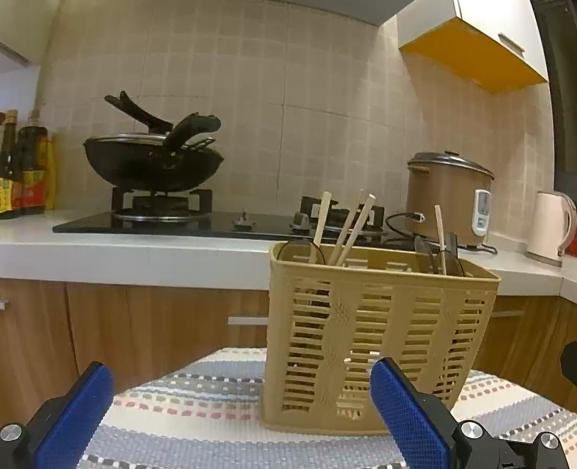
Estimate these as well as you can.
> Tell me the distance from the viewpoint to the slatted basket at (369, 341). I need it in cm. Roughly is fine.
around 22 centimeters
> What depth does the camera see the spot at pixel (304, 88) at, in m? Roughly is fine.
around 1.00 meters
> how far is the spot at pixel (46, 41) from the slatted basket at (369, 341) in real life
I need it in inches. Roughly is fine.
around 49 inches
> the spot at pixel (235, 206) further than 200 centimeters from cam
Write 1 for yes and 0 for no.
0
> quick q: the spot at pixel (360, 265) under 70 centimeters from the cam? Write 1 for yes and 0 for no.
1
